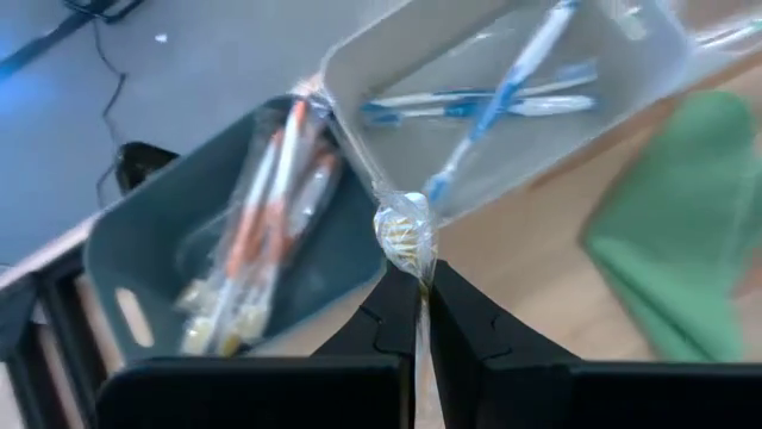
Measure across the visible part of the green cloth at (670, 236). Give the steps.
Actual size ≈ 18.2 cm
Opposite edges: (654, 347), (693, 94)
Size in the image = √((693 − 654)² + (347 − 94)²) = 256 px
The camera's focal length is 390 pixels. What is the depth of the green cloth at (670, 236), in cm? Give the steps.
Depth = focal length × actual size / size in the image = 390 × 18.2 / 256 = 27.7 cm
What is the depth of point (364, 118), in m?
0.31
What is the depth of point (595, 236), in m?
0.29
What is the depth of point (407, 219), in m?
0.11
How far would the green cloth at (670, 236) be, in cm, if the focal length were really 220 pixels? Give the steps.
Depth = focal length × actual size / size in the image = 220 × 18.2 / 256 = 15.6 cm
